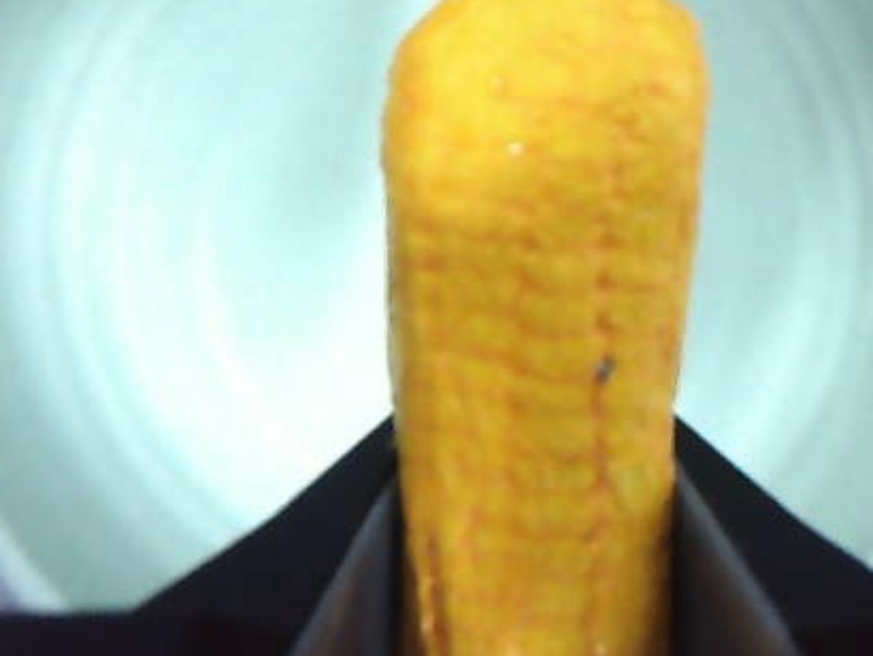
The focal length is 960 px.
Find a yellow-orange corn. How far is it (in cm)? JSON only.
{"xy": [550, 90], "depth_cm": 8.8}
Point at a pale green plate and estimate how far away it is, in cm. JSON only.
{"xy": [139, 197], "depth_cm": 18.8}
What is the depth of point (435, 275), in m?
0.09
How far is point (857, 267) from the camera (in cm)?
20.4
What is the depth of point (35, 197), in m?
0.18
